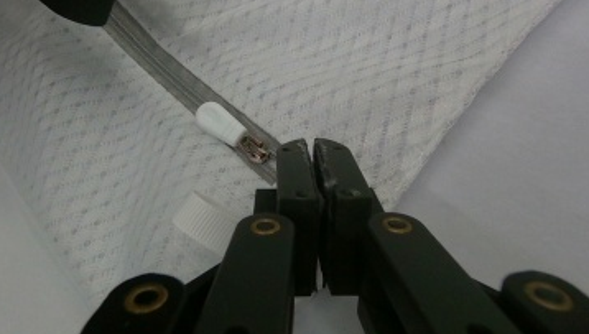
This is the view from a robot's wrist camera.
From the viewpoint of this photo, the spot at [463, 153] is 11.3 centimetres away.
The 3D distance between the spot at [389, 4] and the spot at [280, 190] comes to 10.7 centimetres.
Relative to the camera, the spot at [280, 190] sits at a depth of 7.8 centimetres.
